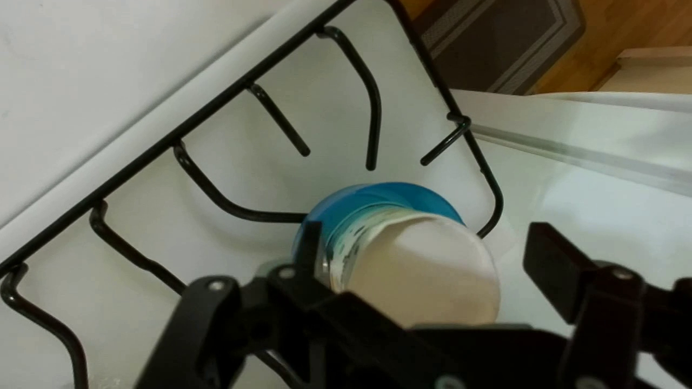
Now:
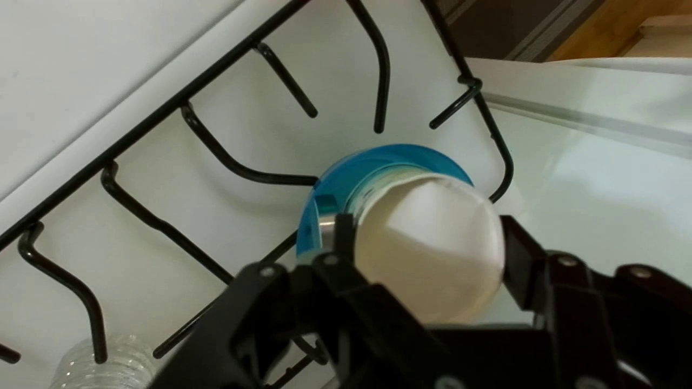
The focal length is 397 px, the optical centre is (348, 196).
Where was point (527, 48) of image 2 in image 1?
[511, 78]
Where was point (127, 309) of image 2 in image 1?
[112, 353]
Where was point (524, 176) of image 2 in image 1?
[513, 210]
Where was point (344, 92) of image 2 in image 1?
[336, 130]
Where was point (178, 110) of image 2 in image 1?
[170, 149]
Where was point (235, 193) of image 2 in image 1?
[226, 231]
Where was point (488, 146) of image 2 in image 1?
[478, 180]
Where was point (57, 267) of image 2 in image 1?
[41, 313]
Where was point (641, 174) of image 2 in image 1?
[627, 207]
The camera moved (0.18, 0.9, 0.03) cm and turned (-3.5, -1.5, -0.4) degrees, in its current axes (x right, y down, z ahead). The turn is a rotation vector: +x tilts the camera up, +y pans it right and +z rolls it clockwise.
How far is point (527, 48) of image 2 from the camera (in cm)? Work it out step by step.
Match in image 1: (511, 78)
Lens distortion: small
Corrected for the turn = (511, 78) rotated by (3.5, 1.5, 0.4) degrees = (528, 51)
Disparity in y = 51 - 48 = 3 px, too small to triangulate
Estimated depth ~ 134.7 cm
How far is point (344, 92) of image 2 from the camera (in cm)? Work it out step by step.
Match in image 1: (336, 130)
Lens distortion: small
Corrected for the turn = (336, 130) rotated by (3.5, 1.5, 0.4) degrees = (347, 105)
Disparity in y = 105 - 92 = 13 px
Pixels from centre = 105 - 196 = -91 px
Depth = (focal length * move down - pixels from centre * move ahead) / disparity = (397 * 0.9 - (-91) * 0.03) / 13 = (357.3 - (-2.73)) / 13 = 360.03 / 13 = 27.7 cm
